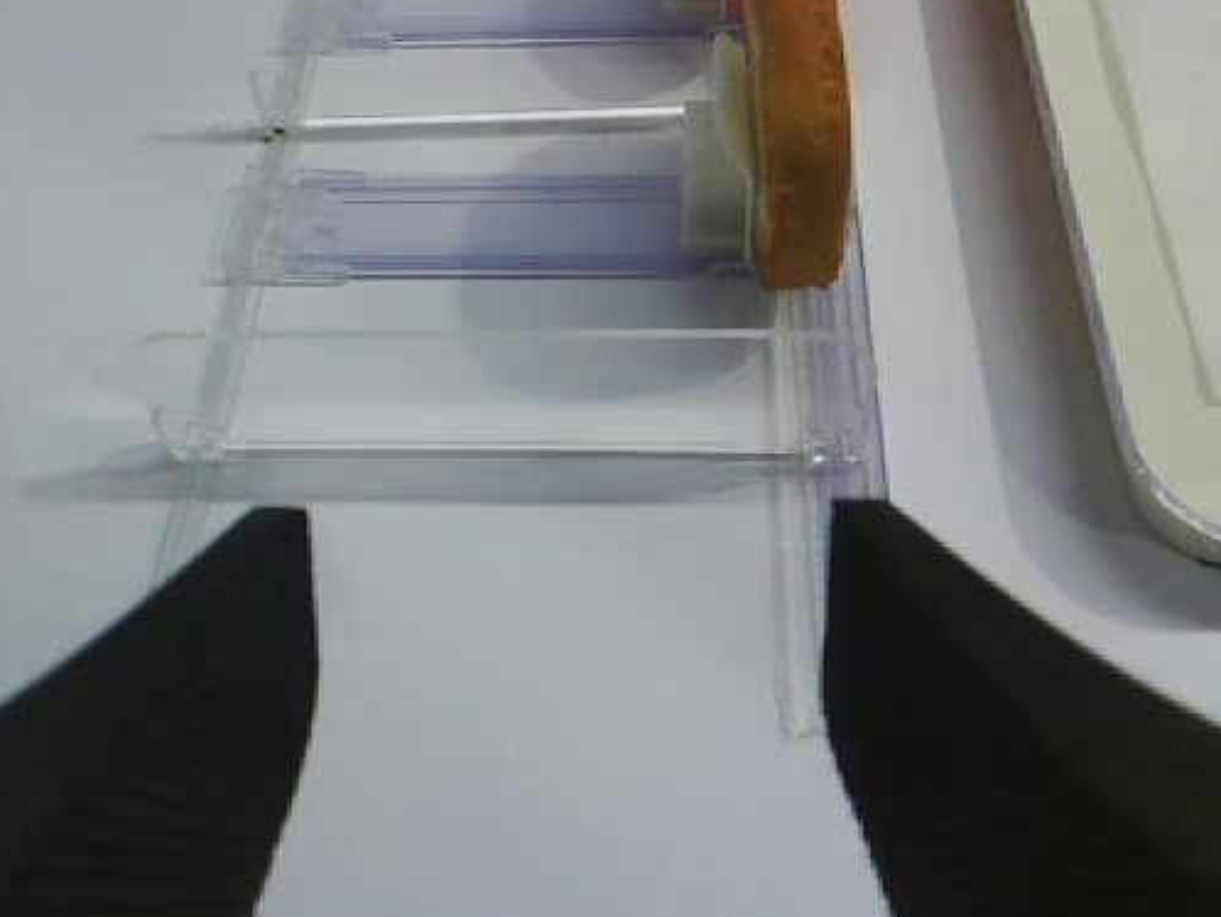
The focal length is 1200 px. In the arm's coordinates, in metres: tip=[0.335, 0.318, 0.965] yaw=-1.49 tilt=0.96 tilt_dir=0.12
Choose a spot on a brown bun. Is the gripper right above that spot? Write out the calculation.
Brown bun: pixel (800, 106)
Where the gripper would land: (606, 862)
Gap right in the image ≈ 0.047 m
Gap up in the image ≈ 0.137 m
Image right, in the arm's axes = (cos(yaw), sin(yaw)) = (cos(-1.49), sin(-1.49)) = (0.081, -0.997)
Image up, in the arm's axes = (-sin(yaw), cos(yaw)) = (0.997, 0.081)
Move = gap right × image right + gap up × image up = 0.047 × (0.081, -0.997) + 0.137 × (0.997, 0.081) = (0.140, -0.036) m
Target = tip + move = (0.335, 0.318) + (0.140, -0.036) = (0.475, 0.282) m
Distance to move = √(0.140² + (-0.036)²) = 0.145 m
Lined up (within 0.02 m)? 0.145 ≥ 0.02, so no
